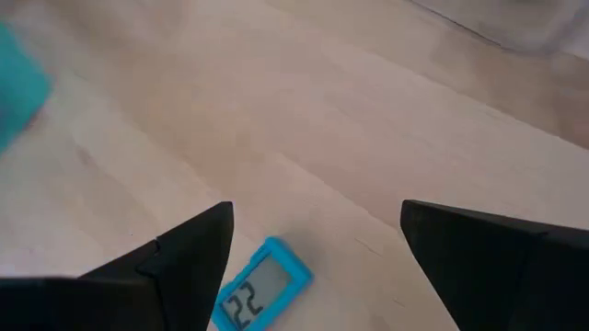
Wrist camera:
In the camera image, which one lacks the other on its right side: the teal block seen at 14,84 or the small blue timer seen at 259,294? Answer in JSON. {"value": "the small blue timer"}
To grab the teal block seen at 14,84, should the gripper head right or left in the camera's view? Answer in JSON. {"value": "left"}
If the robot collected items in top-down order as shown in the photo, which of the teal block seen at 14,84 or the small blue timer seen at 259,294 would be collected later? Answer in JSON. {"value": "the small blue timer"}
